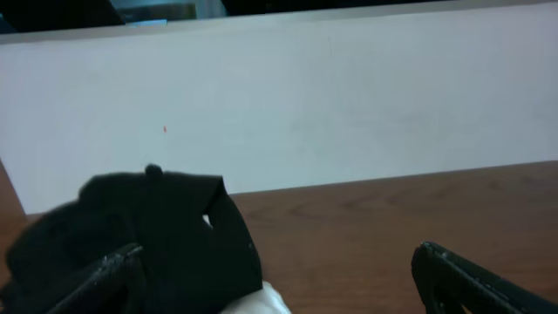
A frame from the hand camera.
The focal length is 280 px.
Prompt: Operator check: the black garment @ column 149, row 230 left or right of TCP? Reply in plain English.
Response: I'm going with left.

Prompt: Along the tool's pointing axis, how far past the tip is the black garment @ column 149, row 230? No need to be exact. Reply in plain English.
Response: 12 cm in the pointing direction.

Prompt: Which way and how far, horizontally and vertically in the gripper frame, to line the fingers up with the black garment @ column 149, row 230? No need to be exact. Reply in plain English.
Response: Move 11 cm to the left and 9 cm down.

